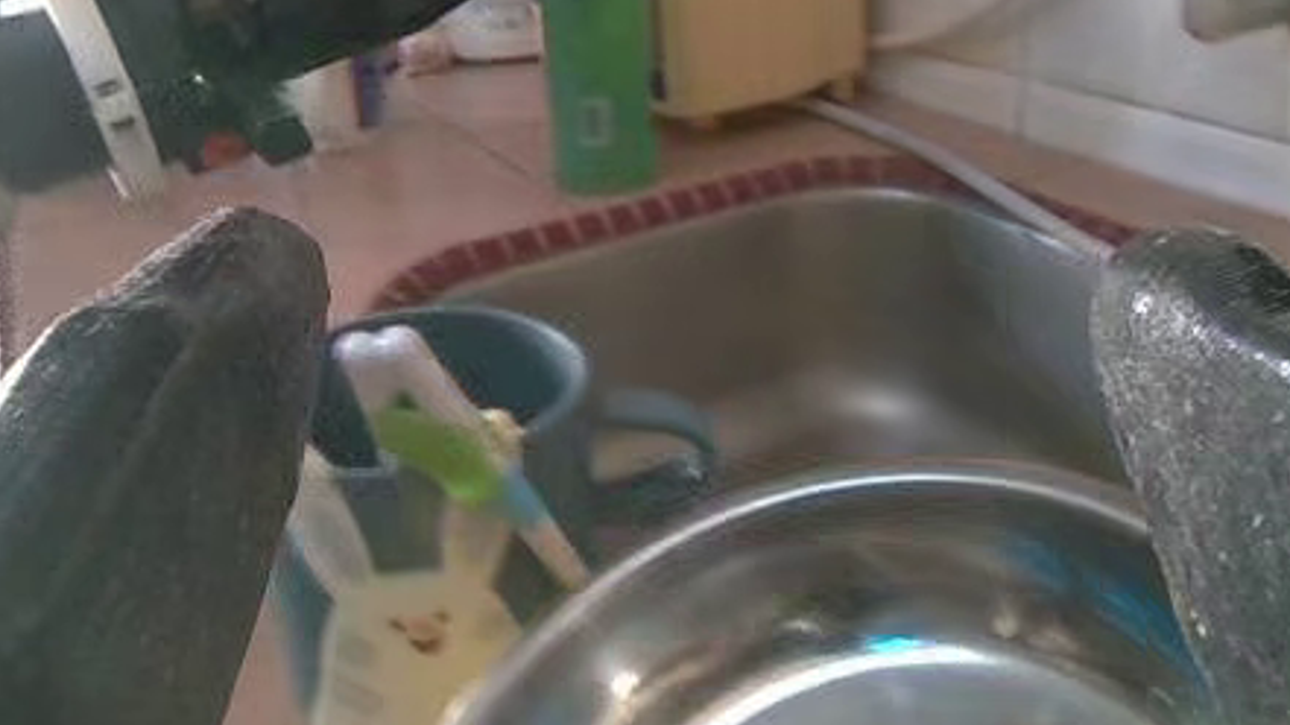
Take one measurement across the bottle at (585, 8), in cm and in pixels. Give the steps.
Actual span ≈ 5.8 cm
Edges: (543, 13), (648, 2)
Apparent span = sqrt((648 - 543)^2 + (13 - 2)^2) = 106 px
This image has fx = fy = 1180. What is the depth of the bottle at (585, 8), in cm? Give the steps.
Distance = focal length * actual span / apparent span = 1180 * 5.8 / 106 = 64.6 cm
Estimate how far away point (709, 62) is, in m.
0.715
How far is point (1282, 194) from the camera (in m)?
0.568
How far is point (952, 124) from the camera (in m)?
0.740
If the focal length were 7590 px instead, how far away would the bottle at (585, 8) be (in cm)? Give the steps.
Distance = focal length * actual span / apparent span = 7590 * 5.8 / 106 = 415.3 cm
